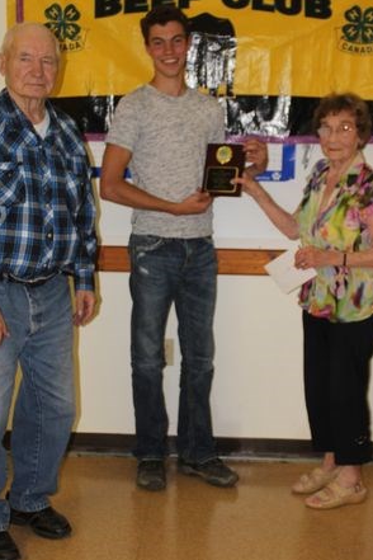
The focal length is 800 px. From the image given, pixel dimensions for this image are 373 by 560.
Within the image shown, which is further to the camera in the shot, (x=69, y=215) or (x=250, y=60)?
(x=250, y=60)

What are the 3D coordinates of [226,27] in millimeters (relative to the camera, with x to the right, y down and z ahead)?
(161, -1021, 3219)

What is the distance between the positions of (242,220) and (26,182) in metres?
1.25

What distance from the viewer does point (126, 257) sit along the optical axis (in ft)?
11.0

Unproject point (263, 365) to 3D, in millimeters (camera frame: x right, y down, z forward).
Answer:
(328, 363, 3435)

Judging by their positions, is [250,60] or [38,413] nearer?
[38,413]

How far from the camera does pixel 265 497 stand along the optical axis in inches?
119

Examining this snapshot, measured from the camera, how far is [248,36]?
10.6 feet

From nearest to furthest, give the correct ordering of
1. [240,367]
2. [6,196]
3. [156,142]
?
[6,196] < [156,142] < [240,367]

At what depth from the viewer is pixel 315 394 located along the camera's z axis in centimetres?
291

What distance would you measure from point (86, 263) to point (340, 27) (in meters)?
1.47

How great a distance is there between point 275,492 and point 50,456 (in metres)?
0.94

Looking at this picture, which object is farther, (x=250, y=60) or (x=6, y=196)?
(x=250, y=60)

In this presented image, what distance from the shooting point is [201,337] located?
3055 millimetres

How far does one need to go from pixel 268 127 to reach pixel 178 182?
57 cm

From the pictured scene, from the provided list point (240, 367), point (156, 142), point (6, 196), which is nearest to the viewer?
point (6, 196)

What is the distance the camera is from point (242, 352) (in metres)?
3.43

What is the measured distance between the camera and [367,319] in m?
2.77

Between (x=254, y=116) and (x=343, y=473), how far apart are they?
1.44m

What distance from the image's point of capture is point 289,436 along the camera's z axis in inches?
136

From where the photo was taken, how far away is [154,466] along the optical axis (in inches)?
122

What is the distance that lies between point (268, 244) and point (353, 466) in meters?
0.96

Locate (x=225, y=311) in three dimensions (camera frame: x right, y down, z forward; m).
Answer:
(0.16, 0.13, 3.41)
